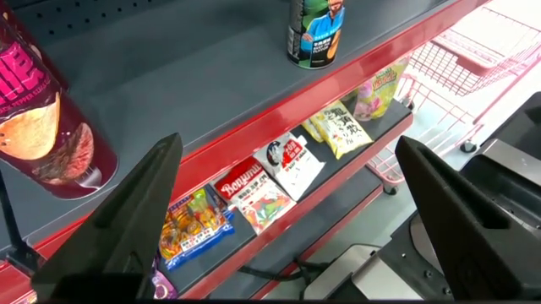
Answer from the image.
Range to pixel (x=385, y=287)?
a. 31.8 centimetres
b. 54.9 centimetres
a

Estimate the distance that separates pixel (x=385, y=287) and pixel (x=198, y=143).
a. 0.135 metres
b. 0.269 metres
b

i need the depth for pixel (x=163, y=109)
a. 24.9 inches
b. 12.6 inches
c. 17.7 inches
b

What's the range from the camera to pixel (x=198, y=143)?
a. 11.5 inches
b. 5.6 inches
a

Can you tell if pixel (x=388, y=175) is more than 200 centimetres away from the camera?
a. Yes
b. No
b

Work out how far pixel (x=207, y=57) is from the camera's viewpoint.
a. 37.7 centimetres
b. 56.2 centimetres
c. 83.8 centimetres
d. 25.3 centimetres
a

